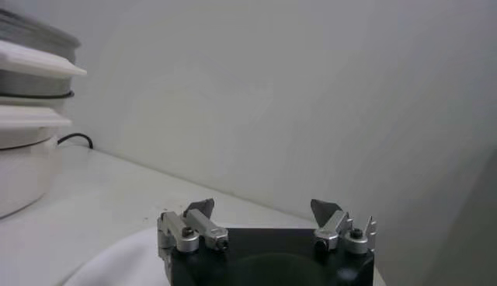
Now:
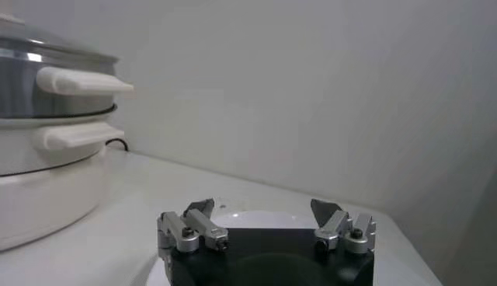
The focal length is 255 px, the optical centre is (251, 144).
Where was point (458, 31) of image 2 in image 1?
[433, 56]
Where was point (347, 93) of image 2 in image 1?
[323, 107]
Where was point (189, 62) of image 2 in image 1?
[165, 61]
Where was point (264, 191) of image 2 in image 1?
[231, 202]
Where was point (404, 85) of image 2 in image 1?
[380, 103]
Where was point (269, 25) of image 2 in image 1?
[249, 31]
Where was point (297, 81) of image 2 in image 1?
[274, 91]
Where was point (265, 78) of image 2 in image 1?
[242, 85]
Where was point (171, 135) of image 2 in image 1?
[139, 135]
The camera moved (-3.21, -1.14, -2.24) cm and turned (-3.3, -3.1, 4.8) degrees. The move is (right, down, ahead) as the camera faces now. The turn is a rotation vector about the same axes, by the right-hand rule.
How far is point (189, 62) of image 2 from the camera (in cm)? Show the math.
In image 1: (165, 61)
Lens distortion: small
Corrected for the turn = (165, 61) rotated by (3.3, 3.1, -4.8) degrees = (171, 53)
Shift in x = 171 − 189 = -18 px
Pixels from centre = 171 − 251 = -80 px
Depth = (focal length × move right − pixels from centre × move ahead) ÷ shift = (255 × (-3.21) − (-80) × (-2.24)) ÷ (-18) = (-818.55 − 179.2) ÷ (-18) = -997.75 ÷ (-18) = 55.4 cm
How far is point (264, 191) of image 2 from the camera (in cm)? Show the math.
In image 1: (231, 202)
Lens distortion: small
Corrected for the turn = (231, 202) rotated by (3.3, 3.1, -4.8) degrees = (249, 188)
Shift in x = 249 − 264 = -15 px
Pixels from centre = 249 − 251 = -2 px
Depth = (focal length × move right − pixels from centre × move ahead) ÷ shift = (255 × (-3.21) − (-2) × (-2.24)) ÷ (-15) = (-818.55 − 4.48) ÷ (-15) = -823.03 ÷ (-15) = 54.9 cm
